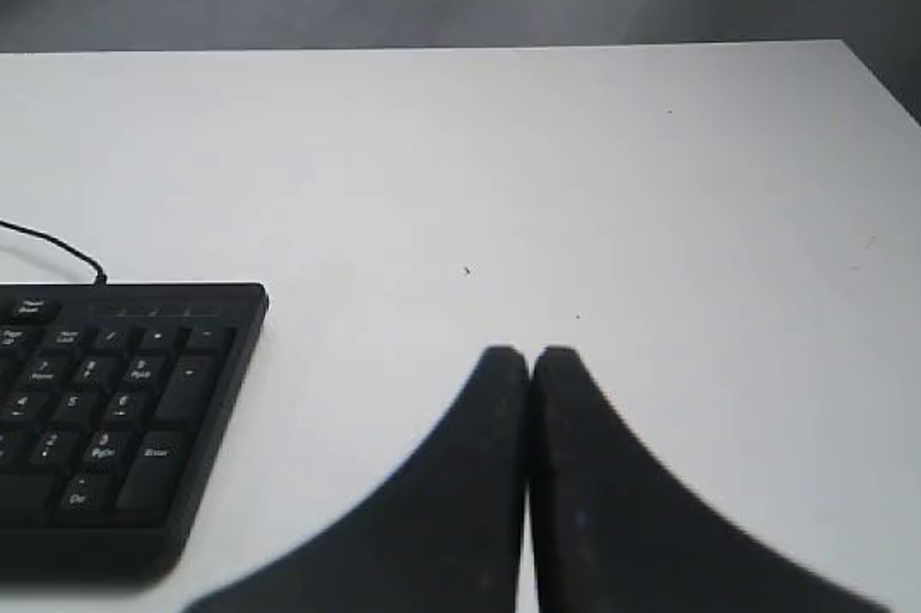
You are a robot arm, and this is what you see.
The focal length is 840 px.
> I need to line up with the keyboard @ <106, 382>. How far sideways?
left: 0.163 m
> What's the z-distance of the keyboard @ <106, 382> from the camera?
0.336 m
